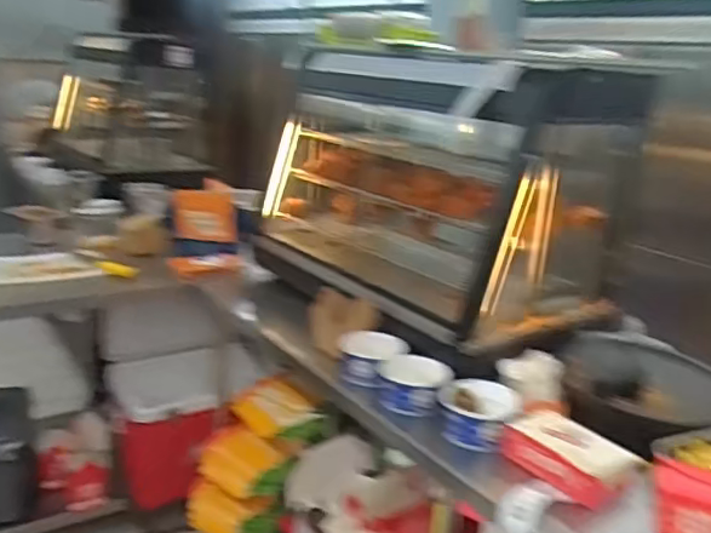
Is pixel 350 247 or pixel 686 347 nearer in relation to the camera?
pixel 350 247

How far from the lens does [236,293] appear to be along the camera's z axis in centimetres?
188.1

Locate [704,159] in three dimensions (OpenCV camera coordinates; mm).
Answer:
(1262, -388, 2476)

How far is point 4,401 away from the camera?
1803mm

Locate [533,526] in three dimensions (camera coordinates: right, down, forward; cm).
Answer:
(25.2, 36.8, 96.9)

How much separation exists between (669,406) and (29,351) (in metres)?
1.928

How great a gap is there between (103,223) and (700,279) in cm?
198.2

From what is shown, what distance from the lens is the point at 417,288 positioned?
1.635 m

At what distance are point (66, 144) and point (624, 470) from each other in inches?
94.92

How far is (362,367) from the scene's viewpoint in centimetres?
131.4

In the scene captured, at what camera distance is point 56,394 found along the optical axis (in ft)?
7.737

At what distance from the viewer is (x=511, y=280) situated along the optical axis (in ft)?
4.245

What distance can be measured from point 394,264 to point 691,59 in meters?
1.368

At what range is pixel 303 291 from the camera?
1791 millimetres

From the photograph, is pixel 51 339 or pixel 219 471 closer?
pixel 219 471

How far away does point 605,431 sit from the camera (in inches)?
46.96

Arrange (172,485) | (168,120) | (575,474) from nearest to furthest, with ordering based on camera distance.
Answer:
(575,474), (172,485), (168,120)

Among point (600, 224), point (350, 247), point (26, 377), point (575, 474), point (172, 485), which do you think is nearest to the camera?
point (575, 474)

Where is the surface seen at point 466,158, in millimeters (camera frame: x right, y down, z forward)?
(233, -226, 1428)

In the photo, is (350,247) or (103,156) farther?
(103,156)

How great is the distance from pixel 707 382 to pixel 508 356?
0.370 m

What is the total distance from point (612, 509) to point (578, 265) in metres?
0.526

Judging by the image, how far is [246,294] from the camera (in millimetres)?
1873
